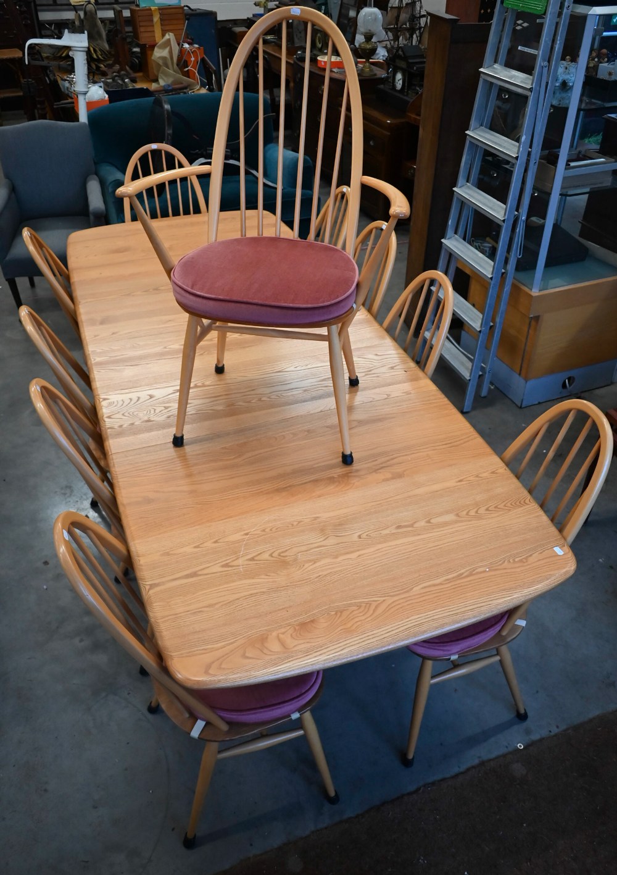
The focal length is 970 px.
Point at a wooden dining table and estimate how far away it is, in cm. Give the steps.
Position in the image: (289, 490)
Endpoints: (71, 283), (484, 616)
Size in pixels = sqrt((484 - 71)**2 + (616 - 283)**2) = 531 px
Actual size ~ 128.5 cm
Depth = focal length * actual size / size in pixels = 970 * 128.5 / 531 = 234.7 cm
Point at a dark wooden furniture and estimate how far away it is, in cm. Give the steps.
Position in the image: (442, 131)
Endpoints: (416, 276), (458, 21)
Size in pixels = sqrt((458 - 416)**2 + (276 - 21)**2) = 258 px
Actual size ~ 103.9 cm
Depth = focal length * actual size / size in pixels = 970 * 103.9 / 258 = 390.6 cm
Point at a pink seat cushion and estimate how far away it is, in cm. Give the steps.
Position in the image: (266, 281)
Endpoints: (171, 281), (356, 283)
Size in pixels = sqrt((356 - 171)**2 + (283 - 281)**2) = 185 px
Actual size ~ 46.1 cm
Depth = focal length * actual size / size in pixels = 970 * 46.1 / 185 = 241.7 cm
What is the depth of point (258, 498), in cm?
234.8
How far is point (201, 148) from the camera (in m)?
5.512
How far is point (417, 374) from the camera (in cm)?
276.3
